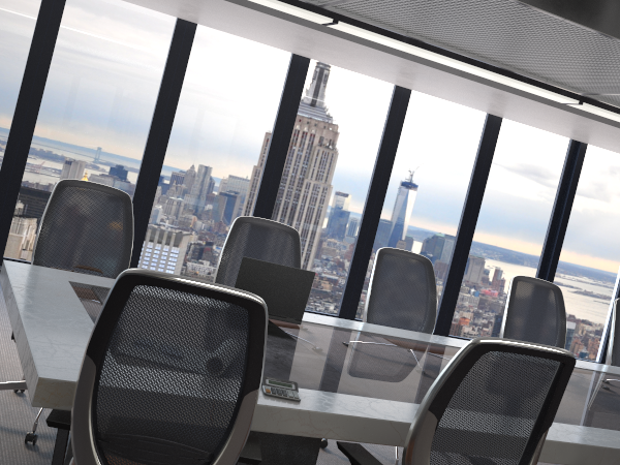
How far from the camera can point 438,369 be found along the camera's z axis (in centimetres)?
428

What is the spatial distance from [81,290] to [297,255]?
1.53 m

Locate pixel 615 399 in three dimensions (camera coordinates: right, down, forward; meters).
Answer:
(1.56, 0.85, 4.61)

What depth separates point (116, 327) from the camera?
2505 mm

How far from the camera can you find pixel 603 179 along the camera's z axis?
10.3 metres

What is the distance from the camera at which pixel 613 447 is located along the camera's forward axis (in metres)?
3.48

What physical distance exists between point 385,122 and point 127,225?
4834mm

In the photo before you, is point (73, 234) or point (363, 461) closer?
point (363, 461)

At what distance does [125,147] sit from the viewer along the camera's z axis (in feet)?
27.6

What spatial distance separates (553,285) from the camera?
6.17 meters

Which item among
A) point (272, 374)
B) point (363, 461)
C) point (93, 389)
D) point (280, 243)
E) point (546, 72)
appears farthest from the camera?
point (280, 243)

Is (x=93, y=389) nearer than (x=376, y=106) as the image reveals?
Yes

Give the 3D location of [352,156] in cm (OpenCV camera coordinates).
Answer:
(43, -77, 923)

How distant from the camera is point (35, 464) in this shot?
4061 mm

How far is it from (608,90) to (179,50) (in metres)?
4.68

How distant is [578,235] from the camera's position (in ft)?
33.8

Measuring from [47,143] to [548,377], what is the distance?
6243 millimetres

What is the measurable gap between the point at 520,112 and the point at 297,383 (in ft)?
19.8

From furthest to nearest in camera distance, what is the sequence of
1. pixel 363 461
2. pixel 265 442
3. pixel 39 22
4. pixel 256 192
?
pixel 256 192 → pixel 39 22 → pixel 265 442 → pixel 363 461

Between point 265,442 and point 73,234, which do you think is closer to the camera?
point 265,442

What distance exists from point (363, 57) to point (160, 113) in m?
2.02

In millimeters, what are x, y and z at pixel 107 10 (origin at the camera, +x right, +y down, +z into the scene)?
(-1781, -1962, 8191)

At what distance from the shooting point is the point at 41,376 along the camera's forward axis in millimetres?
2686
